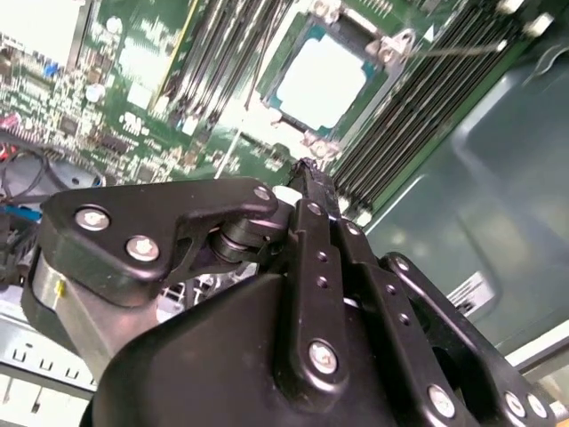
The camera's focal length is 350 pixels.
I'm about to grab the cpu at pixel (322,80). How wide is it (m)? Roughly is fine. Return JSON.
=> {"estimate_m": 0.04}
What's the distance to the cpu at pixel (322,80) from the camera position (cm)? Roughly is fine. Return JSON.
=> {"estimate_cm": 21}
